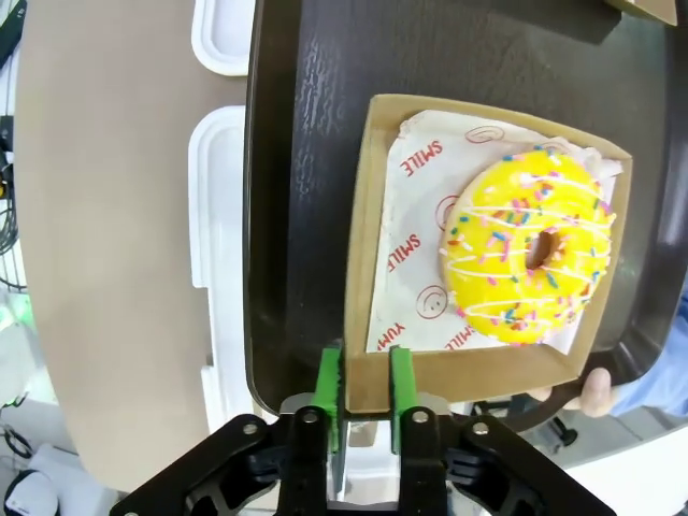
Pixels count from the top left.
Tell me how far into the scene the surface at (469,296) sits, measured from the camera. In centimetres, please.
approximately 16.3 cm
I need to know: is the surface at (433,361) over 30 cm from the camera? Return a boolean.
false
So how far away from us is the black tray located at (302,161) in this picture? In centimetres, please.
approximately 17.6 cm
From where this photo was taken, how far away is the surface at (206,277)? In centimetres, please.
approximately 38.3 cm
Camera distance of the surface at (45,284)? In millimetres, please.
approximately 390 mm
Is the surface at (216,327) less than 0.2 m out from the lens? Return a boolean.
false
